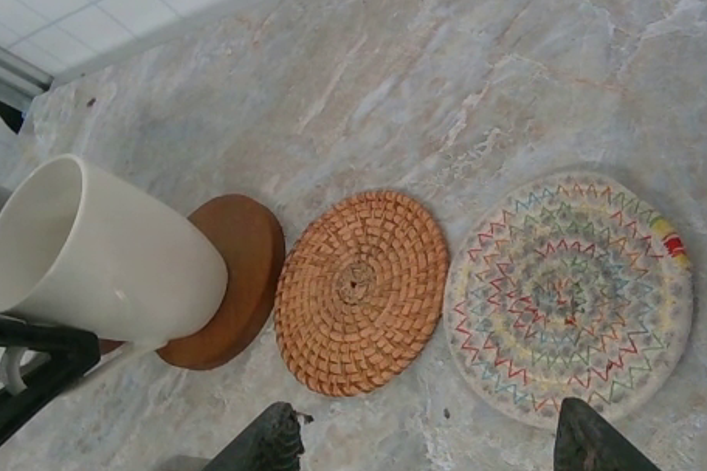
1. Relative to the round wooden coaster @ (237,225), is the coloured woven coaster @ (568,302) farther from or closer to the camera?
Options: farther | closer
closer
2. For the woven rattan coaster @ (362,287) to reach the location of the round wooden coaster @ (237,225), what distances along the camera's left/right, up/down and forward/back are needed?
Options: right by 3.2 in, up by 1.2 in, forward by 2.5 in | right by 3.2 in, down by 1.2 in, forward by 2.5 in | left by 3.2 in, up by 1.2 in, forward by 2.5 in | left by 3.2 in, down by 1.2 in, forward by 2.5 in
left by 3.2 in, up by 1.2 in, forward by 2.5 in
3. Quick check: is the coloured woven coaster @ (568,302) more than 2 in wide?
Options: Yes | No
Yes
4. Seen from the wrist camera, is moving the coloured woven coaster @ (568,302) toward the woven rattan coaster @ (362,287) a move to the right or to the left?
Options: left | right
left
5. When the coloured woven coaster @ (568,302) is moved to the white cup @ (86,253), does it go right or left in the photo?
Options: left | right
left
6. Which way does the coloured woven coaster @ (568,302) have to go in the picture to reach the round wooden coaster @ (237,225)? Up or down?
Options: up | down
up
